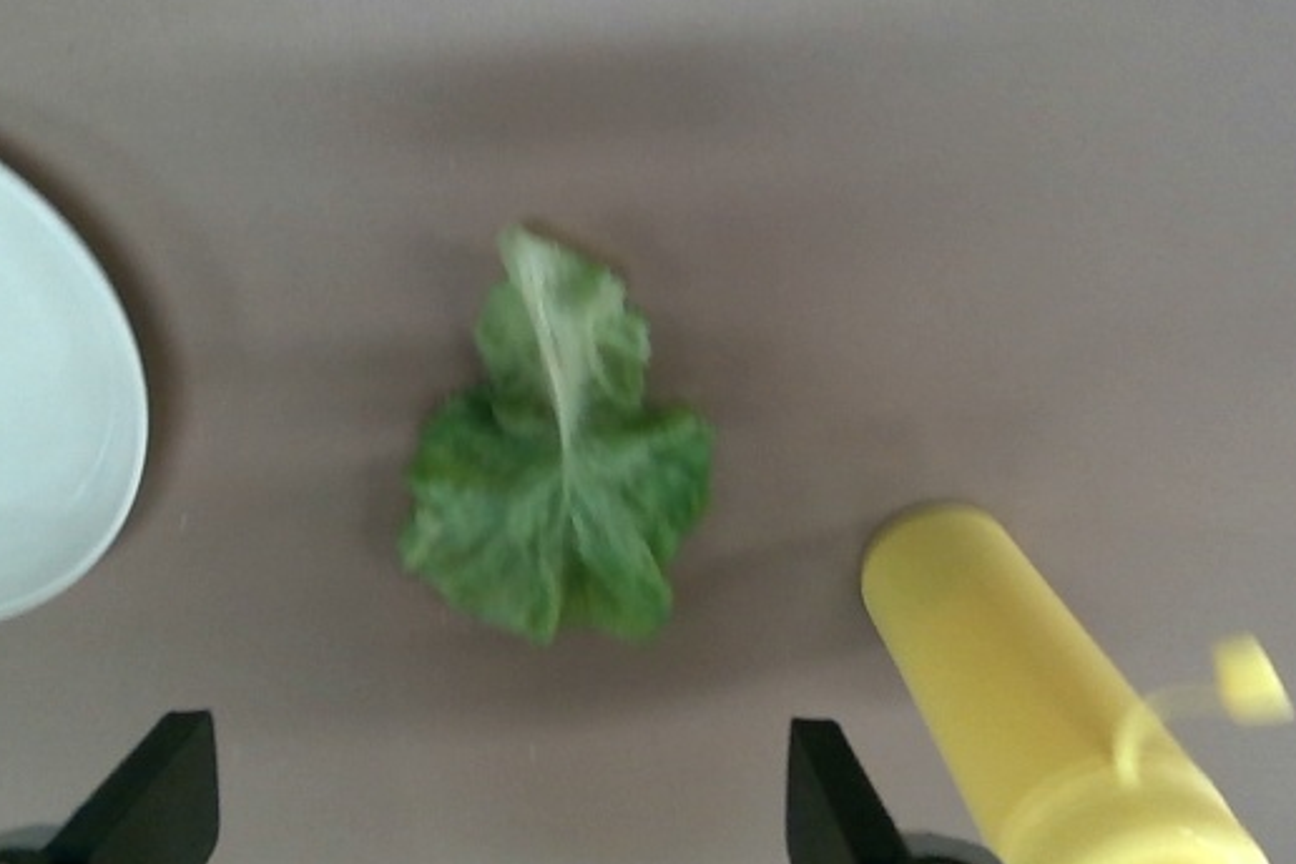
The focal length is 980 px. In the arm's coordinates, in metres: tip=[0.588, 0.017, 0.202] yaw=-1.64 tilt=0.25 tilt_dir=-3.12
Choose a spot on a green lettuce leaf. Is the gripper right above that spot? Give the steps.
Green lettuce leaf: pixel (558, 453)
Where the gripper would land: (526, 359)
Offset right in the image ≈ 0.012 m
Offset up in the image ≈ -0.036 m
Image right, in the arm's axes = (cos(yaw), sin(yaw)) = (cos(-1.64), sin(-1.64)) = (-0.069, -0.998)
Image up, in the arm's axes = (-sin(yaw), cos(yaw)) = (0.998, -0.069)
Move = offset right · image right + offset up · image up = 0.012 · (-0.069, -0.998) + (-0.036) · (0.998, -0.069) = (-0.037, -0.009) m
Goal = tip + move = (0.588, 0.017) + (-0.037, -0.009) = (0.551, 0.008) m
Distance to move = √((-0.037)² + (-0.009)²) = 0.038 m
Lined up (within 0.02 m)? 0.038 ≥ 0.02, so no
